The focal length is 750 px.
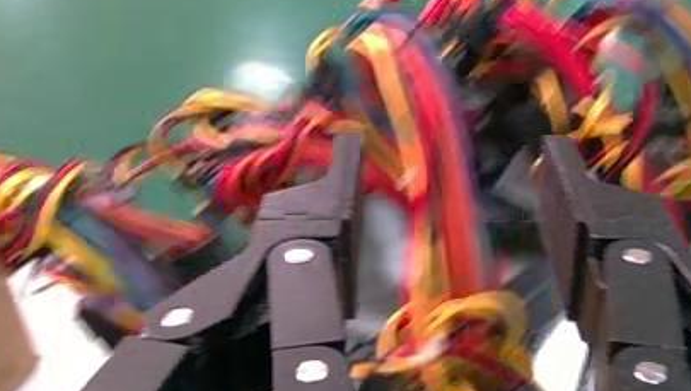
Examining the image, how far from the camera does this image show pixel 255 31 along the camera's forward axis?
75.10 inches

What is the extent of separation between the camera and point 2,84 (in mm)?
1715

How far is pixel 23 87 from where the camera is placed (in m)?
1.716

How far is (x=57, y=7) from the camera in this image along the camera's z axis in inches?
74.79

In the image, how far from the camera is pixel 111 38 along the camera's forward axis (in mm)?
1848

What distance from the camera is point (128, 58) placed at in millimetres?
1806

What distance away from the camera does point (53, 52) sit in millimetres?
1798

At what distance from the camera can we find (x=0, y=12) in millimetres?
1865

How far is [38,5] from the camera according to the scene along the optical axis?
1891 mm
